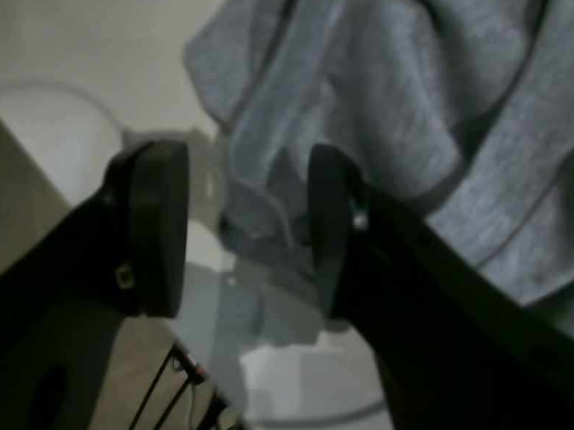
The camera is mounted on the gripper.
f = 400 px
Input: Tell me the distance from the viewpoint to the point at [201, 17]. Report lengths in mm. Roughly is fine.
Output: 168 mm
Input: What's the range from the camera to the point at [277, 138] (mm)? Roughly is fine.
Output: 172 mm
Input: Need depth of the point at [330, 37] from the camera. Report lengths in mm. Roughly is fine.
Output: 163 mm
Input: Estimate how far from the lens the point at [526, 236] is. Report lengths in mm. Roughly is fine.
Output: 169 mm
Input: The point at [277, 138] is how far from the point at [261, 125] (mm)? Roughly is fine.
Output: 9 mm
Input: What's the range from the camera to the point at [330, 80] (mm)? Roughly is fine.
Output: 167 mm
